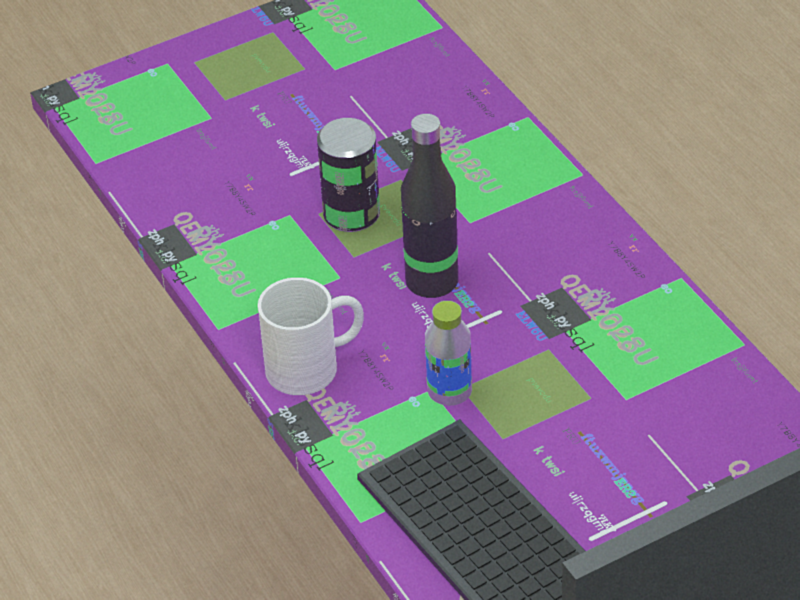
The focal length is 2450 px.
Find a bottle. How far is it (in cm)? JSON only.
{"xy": [429, 215], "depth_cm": 264.2}
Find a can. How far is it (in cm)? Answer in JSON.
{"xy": [348, 174], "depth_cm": 274.3}
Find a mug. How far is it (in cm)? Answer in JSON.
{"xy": [302, 334], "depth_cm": 257.0}
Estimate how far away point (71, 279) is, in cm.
381.4
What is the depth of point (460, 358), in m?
2.569
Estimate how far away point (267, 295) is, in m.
2.609
